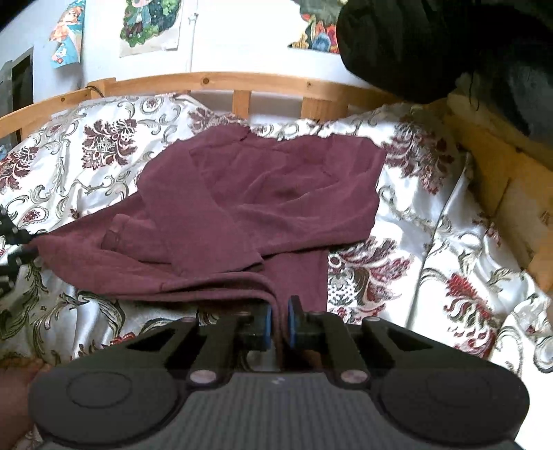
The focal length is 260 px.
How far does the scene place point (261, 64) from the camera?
605mm

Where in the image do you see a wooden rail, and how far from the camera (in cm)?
(221, 81), 59.1 cm

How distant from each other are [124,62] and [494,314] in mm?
1098

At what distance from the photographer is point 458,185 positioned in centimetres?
34.0

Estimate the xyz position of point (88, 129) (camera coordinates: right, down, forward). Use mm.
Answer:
(-459, -267, 445)

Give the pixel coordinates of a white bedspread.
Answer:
(432, 241)

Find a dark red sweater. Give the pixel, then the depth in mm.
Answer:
[262,204], 334 mm

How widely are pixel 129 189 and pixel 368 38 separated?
49.4 centimetres

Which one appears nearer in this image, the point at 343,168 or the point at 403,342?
the point at 403,342

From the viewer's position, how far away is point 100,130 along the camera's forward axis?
1.532 ft

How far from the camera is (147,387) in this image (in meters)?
0.048

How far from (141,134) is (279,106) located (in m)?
0.370

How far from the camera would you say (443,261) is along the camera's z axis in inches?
8.41

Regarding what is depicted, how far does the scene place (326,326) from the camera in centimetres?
8.6

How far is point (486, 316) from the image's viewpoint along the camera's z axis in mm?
156

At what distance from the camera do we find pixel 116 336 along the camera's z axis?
0.590 feet

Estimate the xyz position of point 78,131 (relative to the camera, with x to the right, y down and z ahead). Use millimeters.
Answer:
(-483, -264, 430)

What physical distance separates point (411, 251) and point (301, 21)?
2.209 ft

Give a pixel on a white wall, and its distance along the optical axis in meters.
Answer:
(235, 42), 0.572 meters

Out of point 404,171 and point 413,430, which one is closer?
point 413,430
